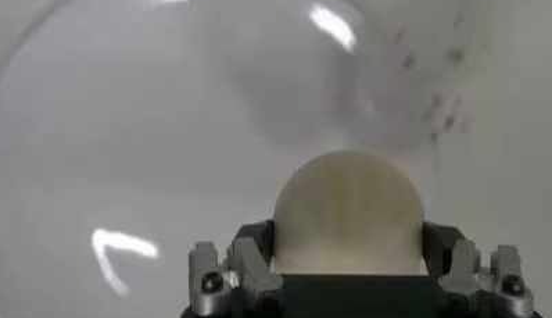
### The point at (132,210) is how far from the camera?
approximately 13.3 inches

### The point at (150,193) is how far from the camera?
approximately 13.3 inches

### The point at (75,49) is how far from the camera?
approximately 12.6 inches

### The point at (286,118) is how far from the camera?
approximately 13.4 inches

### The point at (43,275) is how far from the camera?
approximately 13.1 inches

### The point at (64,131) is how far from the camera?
approximately 12.9 inches

